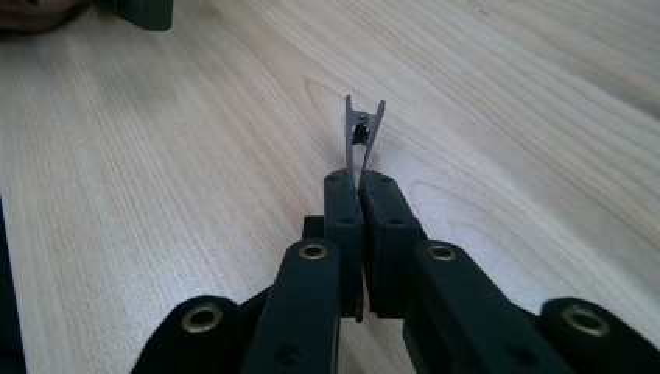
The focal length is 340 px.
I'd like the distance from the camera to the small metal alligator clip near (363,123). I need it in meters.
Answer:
It's roughly 0.115 meters from the lens.
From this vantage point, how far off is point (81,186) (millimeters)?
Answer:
It's roughly 140 millimeters from the lens.
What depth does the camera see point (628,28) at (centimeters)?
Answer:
Maybe 17.0 centimeters.
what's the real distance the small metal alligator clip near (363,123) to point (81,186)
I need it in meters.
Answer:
0.119 meters
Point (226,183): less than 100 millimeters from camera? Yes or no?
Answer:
No.
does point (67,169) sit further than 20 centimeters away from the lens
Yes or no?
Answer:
No.
